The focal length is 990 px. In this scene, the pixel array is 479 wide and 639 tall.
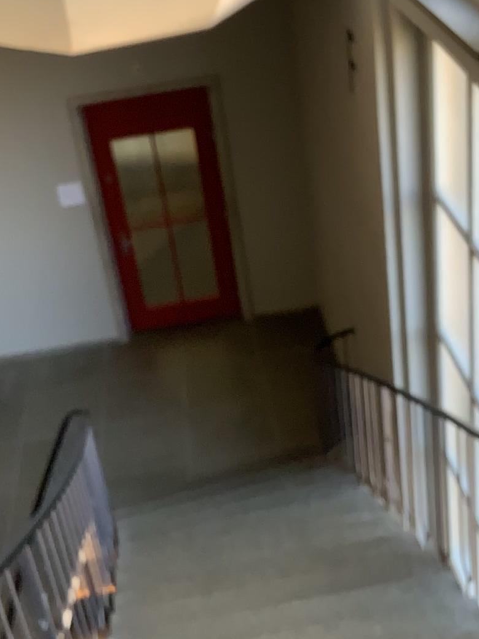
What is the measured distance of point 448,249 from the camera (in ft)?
16.1

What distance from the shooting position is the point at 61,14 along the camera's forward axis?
4574mm

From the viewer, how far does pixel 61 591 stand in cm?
351

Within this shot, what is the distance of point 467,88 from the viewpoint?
4387mm

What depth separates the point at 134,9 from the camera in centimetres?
471

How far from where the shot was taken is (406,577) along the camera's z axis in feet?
15.6

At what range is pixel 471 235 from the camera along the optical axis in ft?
14.8

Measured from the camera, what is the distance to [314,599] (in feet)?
14.9
